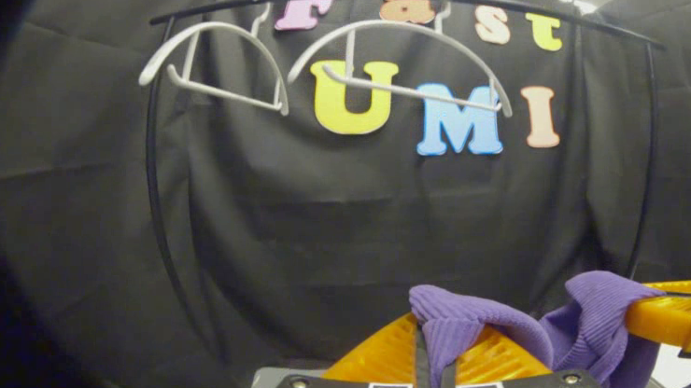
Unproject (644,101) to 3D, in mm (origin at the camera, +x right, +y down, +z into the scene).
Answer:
(1220, -408, 710)

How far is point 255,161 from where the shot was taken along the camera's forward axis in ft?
3.35

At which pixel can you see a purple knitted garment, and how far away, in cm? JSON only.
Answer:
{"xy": [468, 312], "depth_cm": 11.1}

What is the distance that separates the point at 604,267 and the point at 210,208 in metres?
1.62

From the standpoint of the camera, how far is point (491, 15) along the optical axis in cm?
89.7

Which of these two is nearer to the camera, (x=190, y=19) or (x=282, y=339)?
(x=190, y=19)

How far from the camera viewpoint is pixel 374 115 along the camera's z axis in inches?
38.77

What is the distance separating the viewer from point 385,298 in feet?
3.56

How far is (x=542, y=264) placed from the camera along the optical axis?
1.03 meters

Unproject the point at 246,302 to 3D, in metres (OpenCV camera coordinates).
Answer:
(-0.427, 0.505, 1.118)

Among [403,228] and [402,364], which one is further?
[403,228]

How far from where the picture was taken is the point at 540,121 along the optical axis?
93.4cm

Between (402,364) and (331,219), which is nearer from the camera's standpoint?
(402,364)

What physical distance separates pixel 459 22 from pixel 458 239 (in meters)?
0.96

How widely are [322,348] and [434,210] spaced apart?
33.49 inches

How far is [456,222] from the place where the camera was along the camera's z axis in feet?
3.32

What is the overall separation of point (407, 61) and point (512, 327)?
3.568 feet

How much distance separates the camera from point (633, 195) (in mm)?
751
